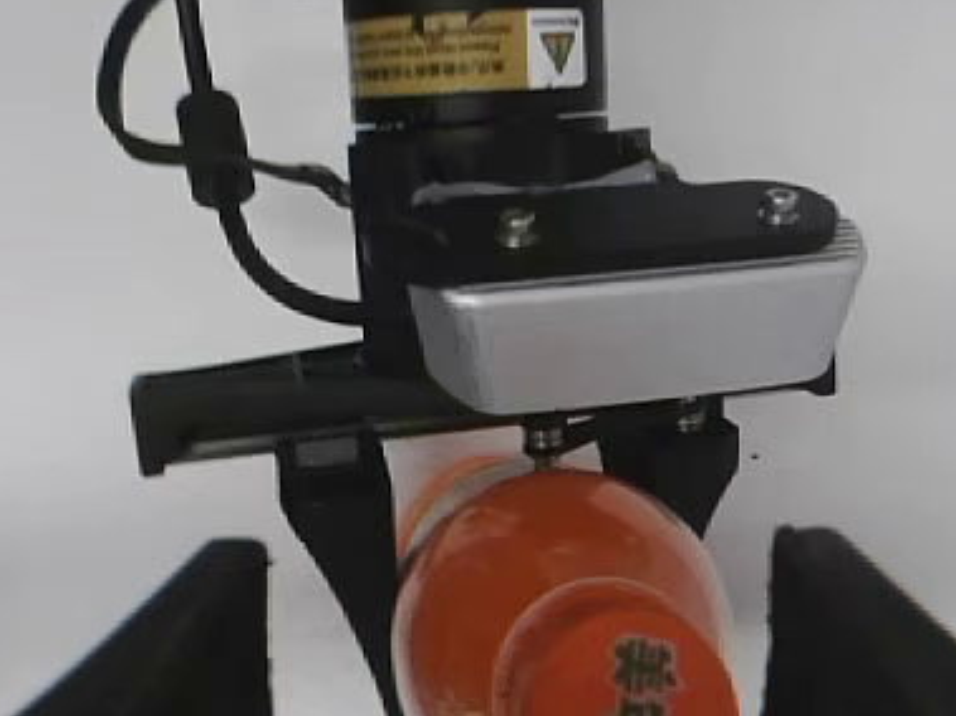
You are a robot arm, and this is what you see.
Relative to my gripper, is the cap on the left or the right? right
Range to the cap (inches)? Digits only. 6.1
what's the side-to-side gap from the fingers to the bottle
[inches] 0.2 to the right
